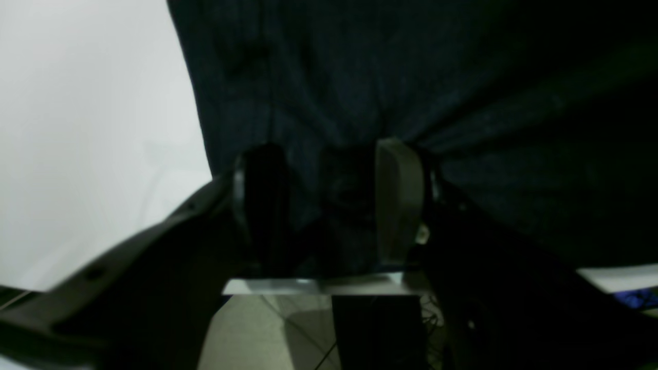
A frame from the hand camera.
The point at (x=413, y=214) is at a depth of 7.9 centimeters.
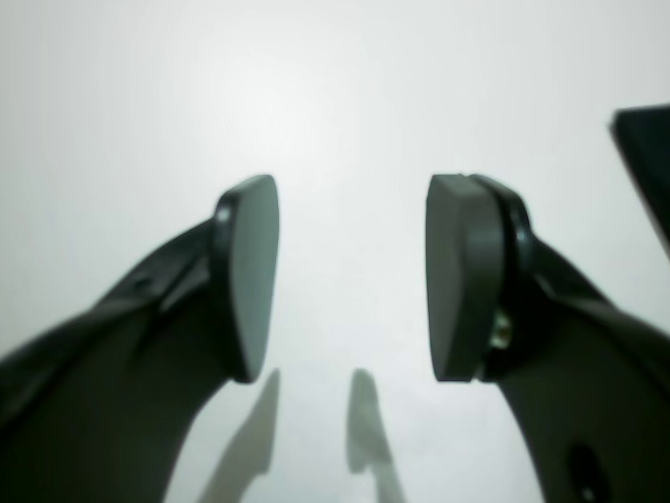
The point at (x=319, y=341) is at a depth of 25.1 centimeters.
